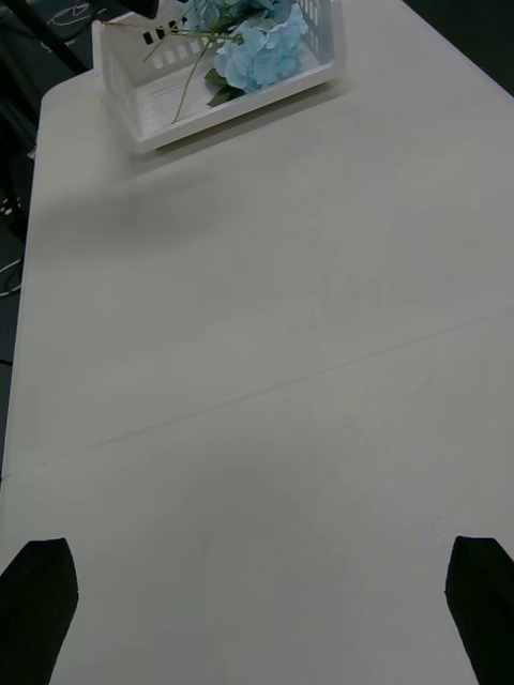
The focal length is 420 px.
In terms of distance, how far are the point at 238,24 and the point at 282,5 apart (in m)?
0.081

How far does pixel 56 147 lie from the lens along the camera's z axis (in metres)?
0.799

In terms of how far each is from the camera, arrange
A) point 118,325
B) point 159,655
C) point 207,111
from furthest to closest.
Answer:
1. point 207,111
2. point 118,325
3. point 159,655

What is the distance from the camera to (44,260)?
0.629 metres

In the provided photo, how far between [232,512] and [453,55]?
709 mm

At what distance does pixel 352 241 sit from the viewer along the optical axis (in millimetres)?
494

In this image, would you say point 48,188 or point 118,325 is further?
point 48,188

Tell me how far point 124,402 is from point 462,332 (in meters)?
0.356

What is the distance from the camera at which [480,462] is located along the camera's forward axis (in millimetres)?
343

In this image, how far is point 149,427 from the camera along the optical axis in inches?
17.32

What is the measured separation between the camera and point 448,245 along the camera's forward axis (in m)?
0.457

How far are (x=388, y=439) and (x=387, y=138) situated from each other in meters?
0.419

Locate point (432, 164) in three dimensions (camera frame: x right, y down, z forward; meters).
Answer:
(0.226, -0.225, 0.523)

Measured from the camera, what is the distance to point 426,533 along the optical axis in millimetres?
328

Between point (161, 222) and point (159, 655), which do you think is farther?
point (161, 222)

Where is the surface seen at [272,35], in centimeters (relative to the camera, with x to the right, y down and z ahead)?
(3.3, -47.8, 64.6)

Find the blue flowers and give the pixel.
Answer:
[263,44]

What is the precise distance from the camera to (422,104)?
1.922 ft
